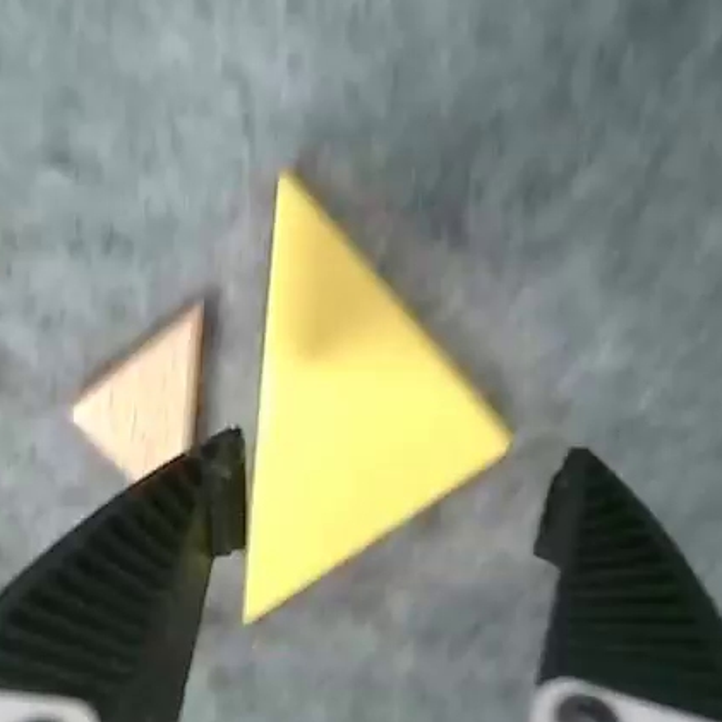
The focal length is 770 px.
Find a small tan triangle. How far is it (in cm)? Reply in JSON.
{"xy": [139, 410], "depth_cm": 15.2}
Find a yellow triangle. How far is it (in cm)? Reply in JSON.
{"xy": [374, 426], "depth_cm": 14.9}
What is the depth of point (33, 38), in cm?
13.2
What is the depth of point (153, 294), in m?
0.148
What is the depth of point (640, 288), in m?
0.145
